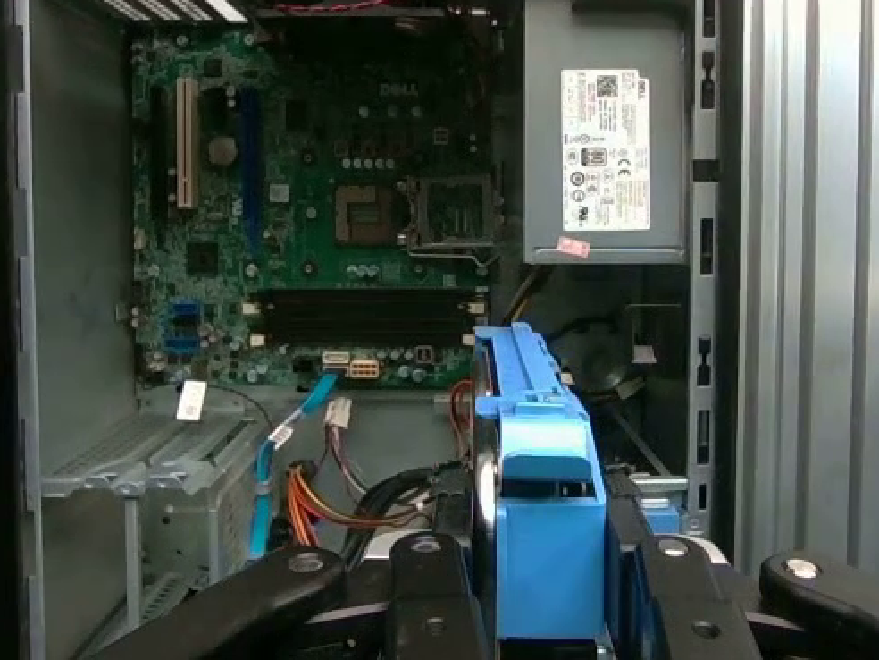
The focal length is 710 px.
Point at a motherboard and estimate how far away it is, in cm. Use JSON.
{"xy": [318, 210], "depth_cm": 48.0}
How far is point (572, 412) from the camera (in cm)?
15.9
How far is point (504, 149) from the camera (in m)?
0.473
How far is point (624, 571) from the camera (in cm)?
12.1
